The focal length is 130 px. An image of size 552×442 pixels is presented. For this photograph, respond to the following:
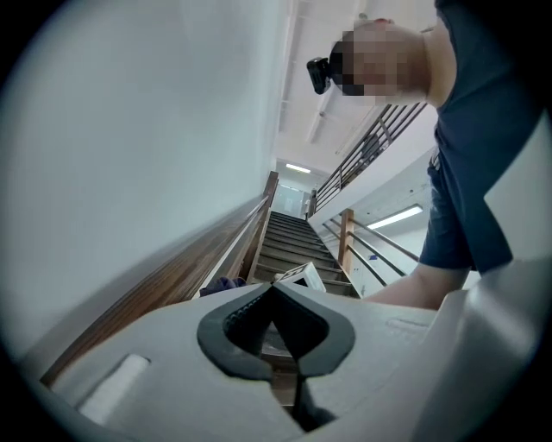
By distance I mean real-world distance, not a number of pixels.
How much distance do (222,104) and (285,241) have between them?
6.557ft

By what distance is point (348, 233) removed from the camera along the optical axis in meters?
1.819

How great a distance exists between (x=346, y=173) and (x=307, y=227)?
1.545 metres

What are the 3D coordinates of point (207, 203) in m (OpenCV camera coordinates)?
(-0.196, -0.048, 0.347)

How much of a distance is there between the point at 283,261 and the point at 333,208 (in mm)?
1531

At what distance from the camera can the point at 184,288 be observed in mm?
152

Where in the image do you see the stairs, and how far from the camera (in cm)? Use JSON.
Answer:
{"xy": [292, 242], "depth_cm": 216.5}

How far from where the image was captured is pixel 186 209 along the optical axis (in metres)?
0.256

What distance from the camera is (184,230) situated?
0.860ft

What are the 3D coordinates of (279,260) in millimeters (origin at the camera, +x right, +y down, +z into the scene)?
(41, 497, 1560)

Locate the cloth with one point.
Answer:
(222, 283)

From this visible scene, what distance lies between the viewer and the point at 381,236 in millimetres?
1196

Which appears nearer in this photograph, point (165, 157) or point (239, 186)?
point (165, 157)

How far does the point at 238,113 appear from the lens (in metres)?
0.336

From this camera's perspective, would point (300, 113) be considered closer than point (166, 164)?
No

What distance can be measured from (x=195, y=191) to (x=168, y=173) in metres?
0.099

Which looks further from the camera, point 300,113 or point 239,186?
point 300,113

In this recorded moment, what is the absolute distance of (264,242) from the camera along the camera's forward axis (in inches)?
73.86

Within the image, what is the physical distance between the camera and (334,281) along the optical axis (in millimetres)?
1326
